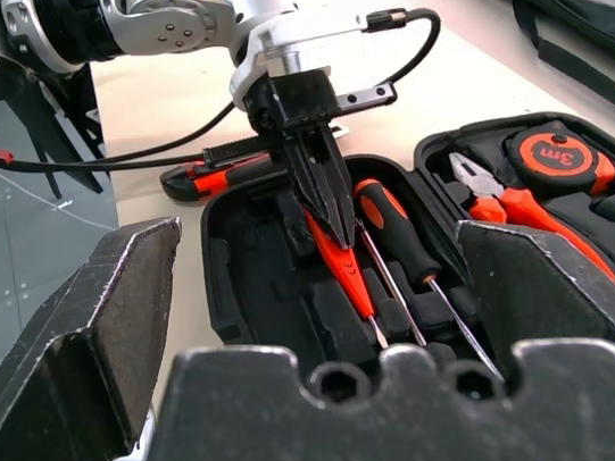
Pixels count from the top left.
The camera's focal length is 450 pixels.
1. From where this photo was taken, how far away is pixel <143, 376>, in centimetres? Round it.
7 centimetres
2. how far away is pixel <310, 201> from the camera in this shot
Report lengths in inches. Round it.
10 inches
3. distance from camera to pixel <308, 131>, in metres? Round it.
0.25 metres
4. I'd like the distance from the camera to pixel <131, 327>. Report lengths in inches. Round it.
3 inches
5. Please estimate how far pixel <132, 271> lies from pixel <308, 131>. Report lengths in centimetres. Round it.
20 centimetres
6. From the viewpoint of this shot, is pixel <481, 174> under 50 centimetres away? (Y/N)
Y
